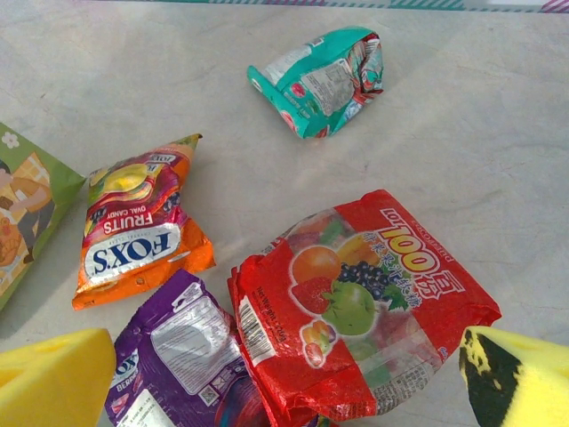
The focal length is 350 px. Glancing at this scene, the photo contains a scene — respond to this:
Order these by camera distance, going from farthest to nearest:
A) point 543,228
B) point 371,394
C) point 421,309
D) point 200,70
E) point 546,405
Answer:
point 200,70
point 543,228
point 421,309
point 371,394
point 546,405

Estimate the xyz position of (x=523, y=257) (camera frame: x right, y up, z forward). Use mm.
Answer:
(207, -37, 296)

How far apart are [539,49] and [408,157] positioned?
204 millimetres

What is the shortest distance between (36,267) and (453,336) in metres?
0.39

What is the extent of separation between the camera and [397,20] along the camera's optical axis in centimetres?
42.9

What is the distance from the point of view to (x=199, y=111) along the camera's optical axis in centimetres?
41.1

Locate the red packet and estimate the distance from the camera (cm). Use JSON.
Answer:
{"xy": [364, 302], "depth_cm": 23.1}

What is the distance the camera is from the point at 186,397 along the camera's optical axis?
0.26 meters

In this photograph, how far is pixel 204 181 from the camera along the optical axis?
0.37m

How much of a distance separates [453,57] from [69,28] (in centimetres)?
53.2

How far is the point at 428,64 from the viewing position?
394 millimetres

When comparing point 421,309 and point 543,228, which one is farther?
point 543,228

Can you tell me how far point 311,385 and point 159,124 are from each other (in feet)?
1.09

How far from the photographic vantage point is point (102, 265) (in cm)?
30.8

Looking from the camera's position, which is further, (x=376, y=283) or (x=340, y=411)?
(x=376, y=283)

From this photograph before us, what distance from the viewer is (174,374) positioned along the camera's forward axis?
26.0cm

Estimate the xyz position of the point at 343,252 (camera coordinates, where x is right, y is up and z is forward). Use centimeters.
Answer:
(4.6, -2.7, 25.5)

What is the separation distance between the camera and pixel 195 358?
268 mm
